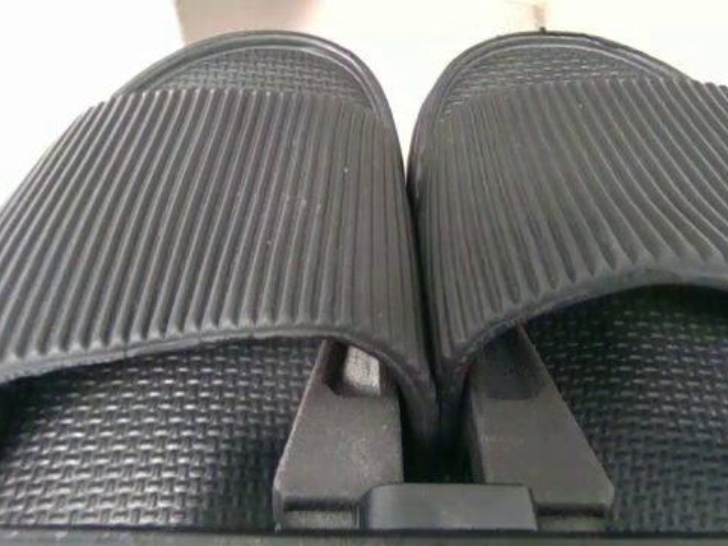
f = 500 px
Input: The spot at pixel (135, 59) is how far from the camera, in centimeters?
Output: about 28.3 centimeters
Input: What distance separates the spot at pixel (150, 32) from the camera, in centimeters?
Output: about 26.9 centimeters
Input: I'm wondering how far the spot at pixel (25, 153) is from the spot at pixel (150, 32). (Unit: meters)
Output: about 0.160 meters
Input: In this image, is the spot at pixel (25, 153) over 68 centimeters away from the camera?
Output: no
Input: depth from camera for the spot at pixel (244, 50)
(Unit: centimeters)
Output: about 16.1 centimeters
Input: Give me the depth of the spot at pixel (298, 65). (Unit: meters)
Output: about 0.159 meters
